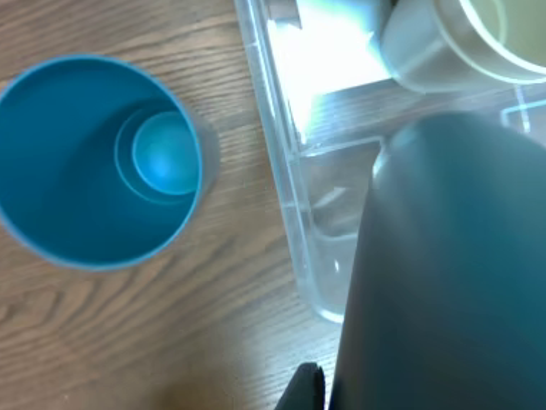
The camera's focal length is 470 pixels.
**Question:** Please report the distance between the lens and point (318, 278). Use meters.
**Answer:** 0.251 meters

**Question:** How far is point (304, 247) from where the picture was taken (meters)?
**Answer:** 0.248 meters

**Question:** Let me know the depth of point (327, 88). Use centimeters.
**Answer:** 36.1 centimeters

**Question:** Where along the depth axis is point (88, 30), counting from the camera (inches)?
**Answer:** 14.3 inches

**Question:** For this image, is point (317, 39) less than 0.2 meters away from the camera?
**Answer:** no

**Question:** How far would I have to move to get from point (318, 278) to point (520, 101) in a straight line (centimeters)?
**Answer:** 24.4 centimeters

